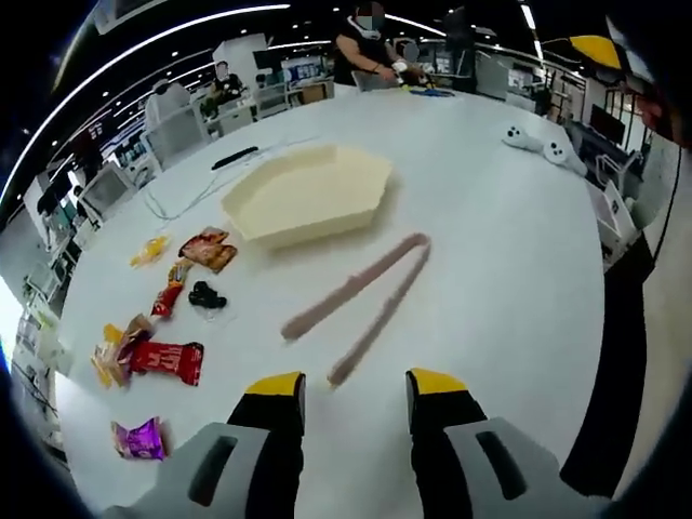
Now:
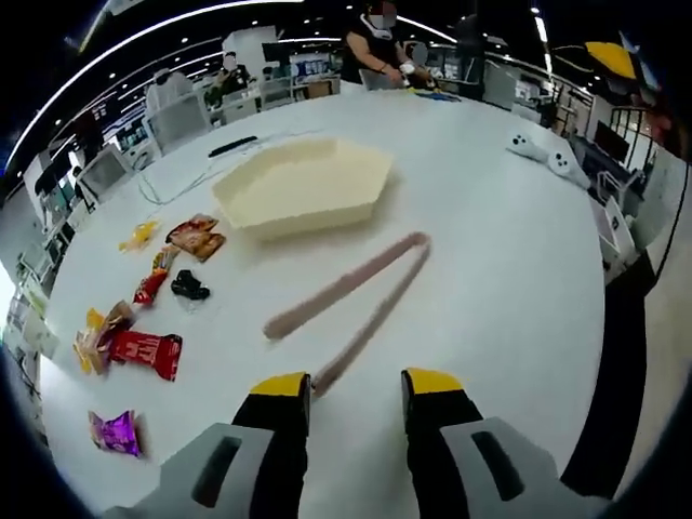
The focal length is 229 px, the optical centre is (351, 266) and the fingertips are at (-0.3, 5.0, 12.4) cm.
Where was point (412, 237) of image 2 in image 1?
[413, 238]
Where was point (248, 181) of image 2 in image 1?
[253, 192]
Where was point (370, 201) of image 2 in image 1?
[371, 208]
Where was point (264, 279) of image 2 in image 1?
[277, 286]
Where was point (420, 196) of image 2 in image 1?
[419, 198]
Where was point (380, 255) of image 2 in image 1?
[383, 257]
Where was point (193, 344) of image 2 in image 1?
[213, 350]
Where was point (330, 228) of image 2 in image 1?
[335, 234]
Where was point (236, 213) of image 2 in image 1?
[245, 225]
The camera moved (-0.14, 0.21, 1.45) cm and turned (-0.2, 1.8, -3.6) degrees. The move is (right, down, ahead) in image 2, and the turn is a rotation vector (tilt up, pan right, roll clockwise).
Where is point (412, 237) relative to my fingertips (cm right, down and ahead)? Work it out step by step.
In image 1: (413, 238)
Lens distortion: small
Corrected for the turn = (413, 238) rotated by (0.2, -1.8, 3.6) degrees = (407, 241)
Shift in x = 407 - 412 = -5 px, too small to triangulate
Depth by eye ~ 18.7 cm
Right of the camera ~ 5.2 cm
Down from the camera ~ -2.4 cm
From the fingertips = (right, down, depth) - fingertips = (5.2, -2.4, 18.7) - (-0.3, 5.0, 12.4) = (5.5, -7.4, 6.3) cm
Would the fingertips close on that exact spot? no
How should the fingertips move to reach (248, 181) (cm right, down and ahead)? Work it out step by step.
In image 1: (253, 192)
Lens distortion: too large to triangulate
Depth by eye ~ 27.1 cm
Right of the camera ~ -13.8 cm
Down from the camera ~ -11.4 cm
From the fingertips = (right, down, depth) - fingertips = (-13.8, -11.4, 27.1) - (-0.3, 5.0, 12.4) = (-13.5, -16.4, 14.7) cm
Would the fingertips close on that exact spot? no
